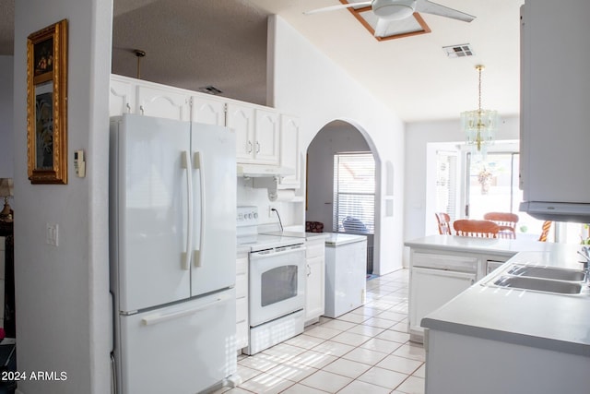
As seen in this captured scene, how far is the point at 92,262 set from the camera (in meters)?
2.36

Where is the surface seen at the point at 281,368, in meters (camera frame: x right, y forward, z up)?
(-0.10, 3.36, -1.27)

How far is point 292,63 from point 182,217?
8.34ft

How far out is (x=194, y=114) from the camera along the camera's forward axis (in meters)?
3.40

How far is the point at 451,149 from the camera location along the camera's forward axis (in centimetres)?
799

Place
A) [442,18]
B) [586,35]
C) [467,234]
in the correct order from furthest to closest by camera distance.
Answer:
[467,234] → [442,18] → [586,35]

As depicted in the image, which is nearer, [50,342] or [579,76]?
[579,76]

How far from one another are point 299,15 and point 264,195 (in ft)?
5.77

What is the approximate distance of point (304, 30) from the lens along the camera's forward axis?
466cm

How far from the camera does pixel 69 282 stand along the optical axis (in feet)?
8.10

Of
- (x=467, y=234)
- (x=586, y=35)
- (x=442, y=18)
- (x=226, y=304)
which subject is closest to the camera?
(x=586, y=35)

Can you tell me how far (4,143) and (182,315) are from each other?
331 centimetres

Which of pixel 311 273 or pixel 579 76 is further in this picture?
pixel 311 273

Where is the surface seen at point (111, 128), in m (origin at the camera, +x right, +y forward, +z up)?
(-1.02, 2.51, 0.38)

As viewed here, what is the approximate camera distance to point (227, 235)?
9.89 feet

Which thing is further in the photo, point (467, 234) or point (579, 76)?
point (467, 234)

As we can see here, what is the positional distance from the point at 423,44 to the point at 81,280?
383 cm

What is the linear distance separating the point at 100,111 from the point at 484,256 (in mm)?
2799

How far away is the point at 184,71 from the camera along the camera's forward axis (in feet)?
18.3

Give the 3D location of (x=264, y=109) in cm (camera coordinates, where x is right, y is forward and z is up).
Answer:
(-28, 407, 79)

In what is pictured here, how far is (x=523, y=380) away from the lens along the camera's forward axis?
1565 mm

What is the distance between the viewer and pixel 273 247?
3.73m

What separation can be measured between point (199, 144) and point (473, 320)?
6.12 ft
